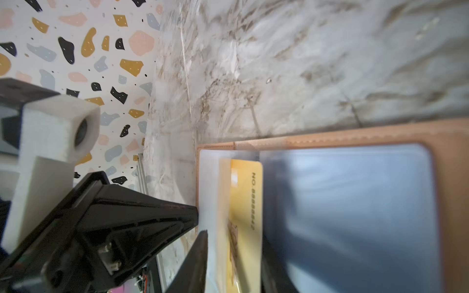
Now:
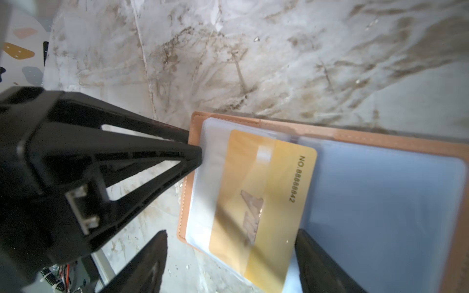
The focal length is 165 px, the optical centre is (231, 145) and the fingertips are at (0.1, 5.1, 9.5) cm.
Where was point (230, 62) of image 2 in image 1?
[246, 107]
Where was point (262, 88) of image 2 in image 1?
[276, 134]
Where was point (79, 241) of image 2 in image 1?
[107, 278]
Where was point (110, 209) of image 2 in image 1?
[129, 257]
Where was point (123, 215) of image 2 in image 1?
[137, 262]
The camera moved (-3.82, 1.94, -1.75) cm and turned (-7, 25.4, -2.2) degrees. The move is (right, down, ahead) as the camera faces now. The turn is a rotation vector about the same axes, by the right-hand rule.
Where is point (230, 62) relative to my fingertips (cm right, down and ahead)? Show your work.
In image 1: (246, 107)
Lens distortion: small
With the camera's turn undone = (246, 107) rotated by (7, -25.4, 2.2) degrees = (171, 81)
Parallax in x = 171 - 230 = -59 px
Pixels from centre = 171 - 231 = -60 px
Depth = (focal length * move right - pixels from centre * move ahead) / parallax = (165 * (-3.82) - (-60) * (-1.75)) / (-59) = (-630.3 - 105) / (-59) = -735.3 / (-59) = 12.5 cm
Right of the camera ≈ 0.0 cm
Down from the camera ≈ -5.9 cm
From the fingertips = (right, down, depth) - fingertips = (0.0, -5.9, 12.5) - (0.1, 5.1, 9.5) = (-0.1, -11.0, 3.0) cm
If I closed now, would that point be between the fingertips? no
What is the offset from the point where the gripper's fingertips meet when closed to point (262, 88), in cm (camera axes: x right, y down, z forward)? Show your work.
In image 1: (276, 134)
Lens distortion: small
With the camera's turn undone = (276, 134) rotated by (7, -25.4, 2.2) degrees = (202, 114)
Parallax in x = 202 - 262 = -60 px
Pixels from centre = 202 - 231 = -29 px
Depth = (focal length * move right - pixels from centre * move ahead) / parallax = (165 * (-3.82) - (-29) * (-1.75)) / (-60) = (-630.3 - 50.75) / (-60) = -681.05 / (-60) = 11.4 cm
Right of the camera ≈ 2.2 cm
Down from the camera ≈ -3.7 cm
From the fingertips = (right, down, depth) - fingertips = (2.2, -3.7, 11.4) - (0.1, 5.1, 9.5) = (2.1, -8.8, 1.9) cm
If I closed now, would that point be between the fingertips? no
